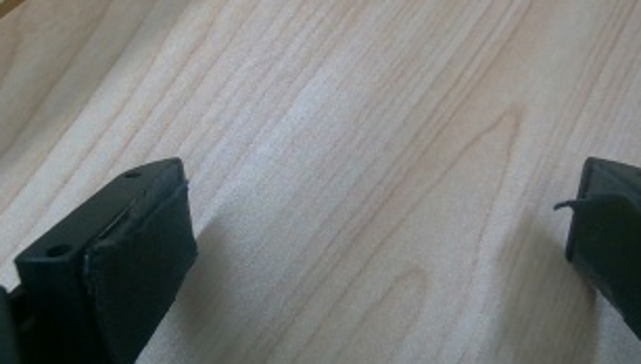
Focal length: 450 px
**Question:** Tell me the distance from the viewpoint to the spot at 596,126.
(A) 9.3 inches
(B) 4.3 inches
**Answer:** B

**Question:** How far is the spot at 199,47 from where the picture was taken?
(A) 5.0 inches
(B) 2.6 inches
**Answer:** A

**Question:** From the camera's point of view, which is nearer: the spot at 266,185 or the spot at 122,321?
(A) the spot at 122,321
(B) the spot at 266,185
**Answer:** A

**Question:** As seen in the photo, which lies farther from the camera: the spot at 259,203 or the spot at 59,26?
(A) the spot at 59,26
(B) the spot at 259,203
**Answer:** A

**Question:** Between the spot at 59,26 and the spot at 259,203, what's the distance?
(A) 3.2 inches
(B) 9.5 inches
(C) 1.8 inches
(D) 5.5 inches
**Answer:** A

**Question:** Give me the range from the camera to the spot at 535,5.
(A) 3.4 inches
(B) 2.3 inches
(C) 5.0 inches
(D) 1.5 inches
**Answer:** C

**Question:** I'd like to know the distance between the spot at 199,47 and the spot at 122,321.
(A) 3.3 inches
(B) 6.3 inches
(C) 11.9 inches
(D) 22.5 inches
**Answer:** A

